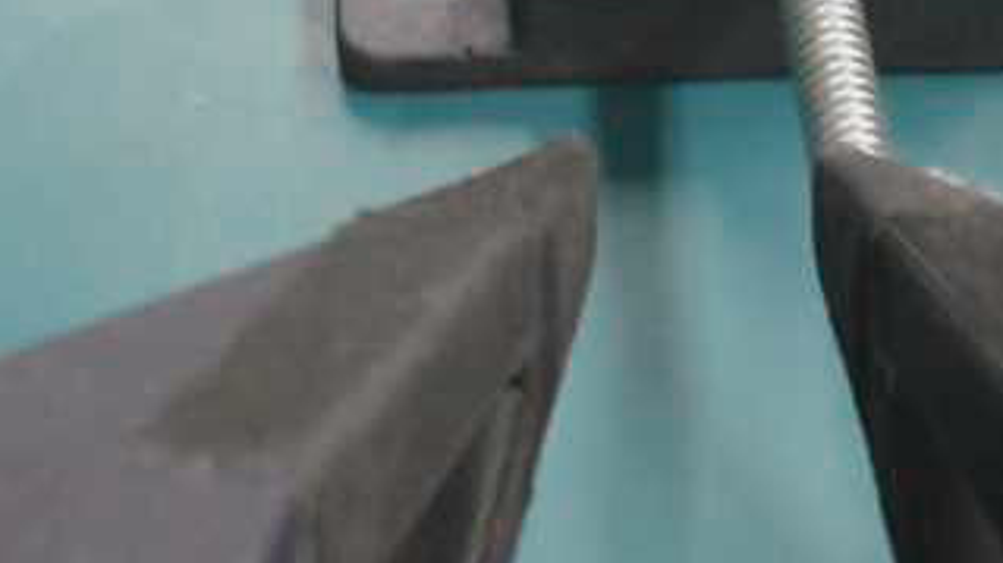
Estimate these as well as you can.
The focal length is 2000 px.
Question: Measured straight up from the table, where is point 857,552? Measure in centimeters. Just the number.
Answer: 0.0

